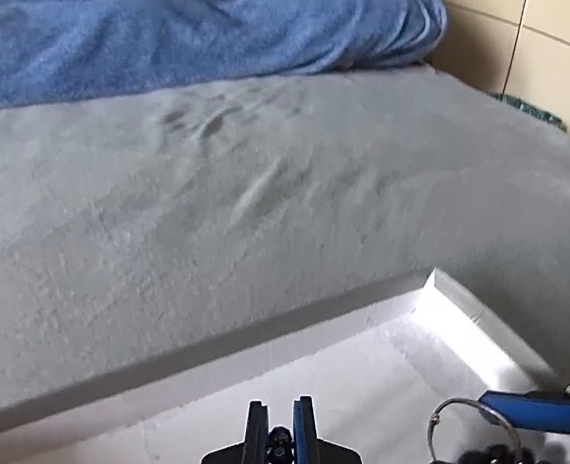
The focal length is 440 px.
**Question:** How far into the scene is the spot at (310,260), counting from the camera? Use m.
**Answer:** 0.319 m

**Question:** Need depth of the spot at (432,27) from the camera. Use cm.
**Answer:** 87.3 cm

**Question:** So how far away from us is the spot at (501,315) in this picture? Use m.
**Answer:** 0.279 m

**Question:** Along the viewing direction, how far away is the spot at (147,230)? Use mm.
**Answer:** 332 mm

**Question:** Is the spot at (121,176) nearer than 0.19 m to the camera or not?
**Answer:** No

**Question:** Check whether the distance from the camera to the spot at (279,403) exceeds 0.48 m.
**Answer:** No

